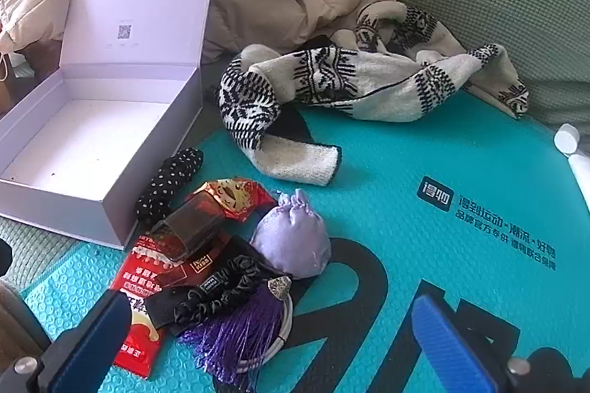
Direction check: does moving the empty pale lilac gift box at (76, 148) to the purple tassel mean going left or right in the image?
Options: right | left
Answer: right
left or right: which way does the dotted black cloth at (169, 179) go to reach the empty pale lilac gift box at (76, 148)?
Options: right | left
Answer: left
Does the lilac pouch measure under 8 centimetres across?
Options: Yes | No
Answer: Yes
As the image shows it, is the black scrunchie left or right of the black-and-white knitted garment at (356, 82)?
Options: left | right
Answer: left
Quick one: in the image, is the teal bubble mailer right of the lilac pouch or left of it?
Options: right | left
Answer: right
